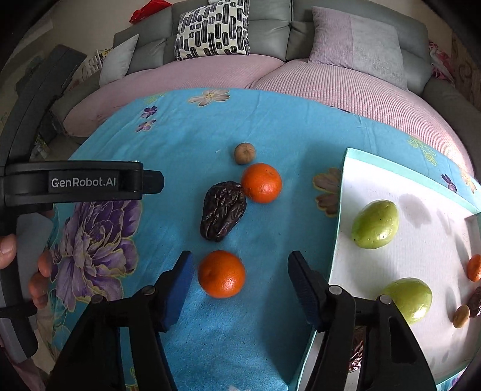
<question>Which of the two, the small round tan-brown fruit seen at 244,154 or the wrinkled dark-red date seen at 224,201, is physically smaller?</question>
<answer>small round tan-brown fruit</answer>
<question>Hey, how would you shift the small round tan-brown fruit seen at 244,154 so it ends up where the wrinkled dark-red date seen at 224,201 is? Use the camera's left/right, up/down and forward/back. (in inches) Positive means right and up and forward.</question>
<answer>[-0.7, -2.2, -1.9]</answer>
